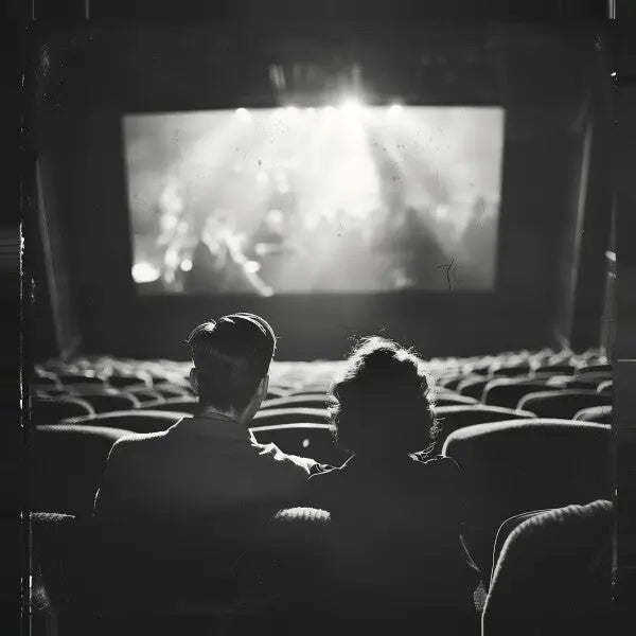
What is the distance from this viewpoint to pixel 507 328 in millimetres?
5688

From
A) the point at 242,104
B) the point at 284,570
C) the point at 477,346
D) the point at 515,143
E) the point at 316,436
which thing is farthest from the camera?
the point at 477,346

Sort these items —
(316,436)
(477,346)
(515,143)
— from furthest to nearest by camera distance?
(477,346) → (515,143) → (316,436)

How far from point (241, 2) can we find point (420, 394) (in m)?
0.95

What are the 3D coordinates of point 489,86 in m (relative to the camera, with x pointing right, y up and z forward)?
(0.83, 1.12, 3.24)

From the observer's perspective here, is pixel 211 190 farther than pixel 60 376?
Yes

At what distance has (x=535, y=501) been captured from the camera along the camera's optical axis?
140 centimetres

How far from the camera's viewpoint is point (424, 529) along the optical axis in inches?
52.2

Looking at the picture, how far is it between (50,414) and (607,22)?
1.48 m

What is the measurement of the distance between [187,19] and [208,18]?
0.05m

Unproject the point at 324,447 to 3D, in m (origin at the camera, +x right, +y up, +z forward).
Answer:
(0.02, -0.29, 1.48)

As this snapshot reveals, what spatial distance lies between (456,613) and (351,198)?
9.63ft

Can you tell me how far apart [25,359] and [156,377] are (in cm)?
186

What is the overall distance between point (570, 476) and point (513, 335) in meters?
4.14

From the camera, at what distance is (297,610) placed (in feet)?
4.19

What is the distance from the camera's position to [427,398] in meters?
1.39

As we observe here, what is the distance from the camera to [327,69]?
2029 mm

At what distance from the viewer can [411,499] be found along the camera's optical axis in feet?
4.35

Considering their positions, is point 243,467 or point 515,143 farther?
point 515,143

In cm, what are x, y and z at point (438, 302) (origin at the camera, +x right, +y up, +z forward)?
(53, 7, 298)

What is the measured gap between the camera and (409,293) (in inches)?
86.8

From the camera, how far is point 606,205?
1.43 m

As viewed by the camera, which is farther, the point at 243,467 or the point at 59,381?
the point at 59,381
